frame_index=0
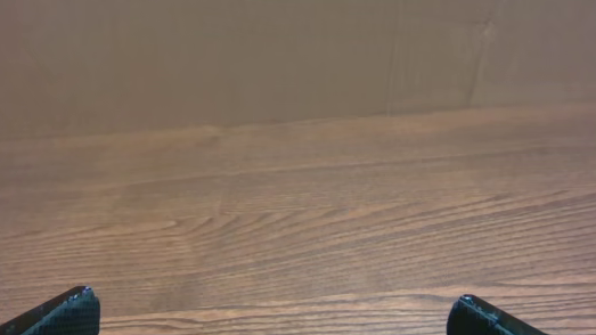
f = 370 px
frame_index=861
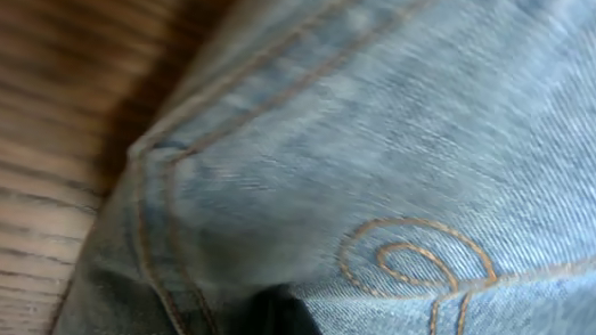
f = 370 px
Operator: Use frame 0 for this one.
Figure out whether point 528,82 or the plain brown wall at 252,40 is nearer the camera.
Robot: The plain brown wall at 252,40 is nearer.
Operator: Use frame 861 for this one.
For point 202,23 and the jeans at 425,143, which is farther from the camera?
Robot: That's the jeans at 425,143.
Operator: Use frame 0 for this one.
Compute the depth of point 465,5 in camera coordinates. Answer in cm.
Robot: Roughly 56.5 cm.
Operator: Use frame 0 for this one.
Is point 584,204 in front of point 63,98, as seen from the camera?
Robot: yes
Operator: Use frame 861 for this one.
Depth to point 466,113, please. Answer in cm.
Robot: The camera is 10.4 cm from point 466,113.
